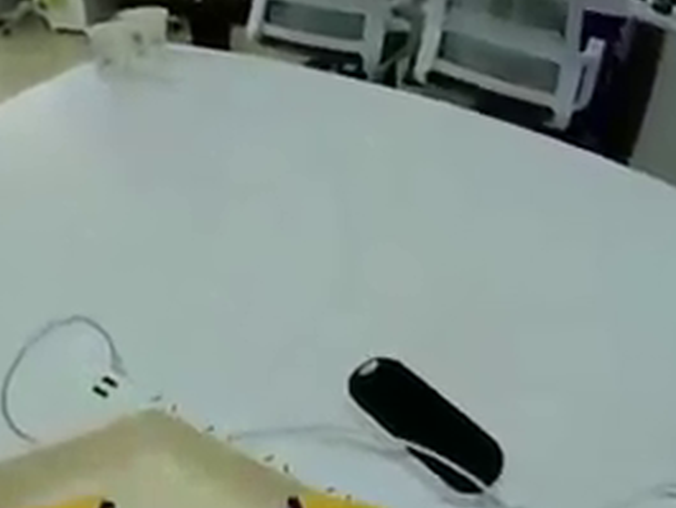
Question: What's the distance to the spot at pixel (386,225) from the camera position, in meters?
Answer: 0.505 meters

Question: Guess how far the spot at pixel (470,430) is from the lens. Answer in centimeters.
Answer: 32.4 centimeters

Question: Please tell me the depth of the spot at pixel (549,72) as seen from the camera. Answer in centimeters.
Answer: 142.2 centimeters

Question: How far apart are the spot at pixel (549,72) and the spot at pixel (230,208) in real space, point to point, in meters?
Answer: 1.266 meters

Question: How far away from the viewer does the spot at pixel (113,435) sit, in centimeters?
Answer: 27.4 centimeters

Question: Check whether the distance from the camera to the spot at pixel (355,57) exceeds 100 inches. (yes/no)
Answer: no

